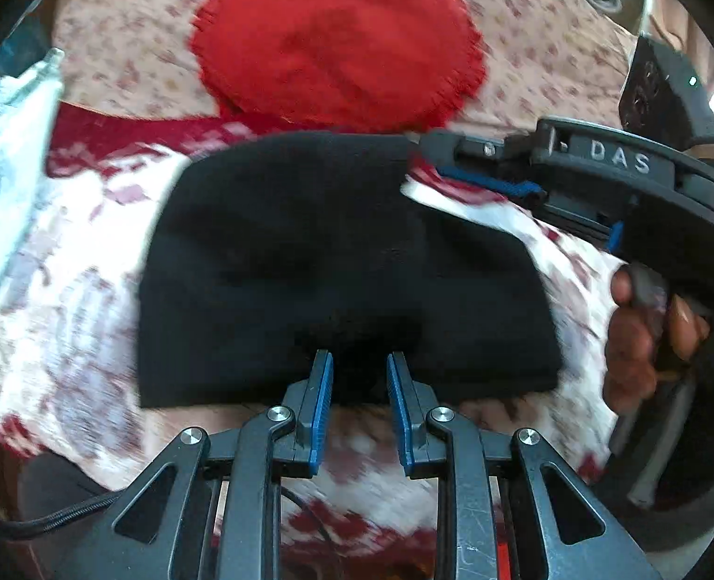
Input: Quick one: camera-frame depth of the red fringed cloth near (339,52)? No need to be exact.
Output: Approximately 27 centimeters.
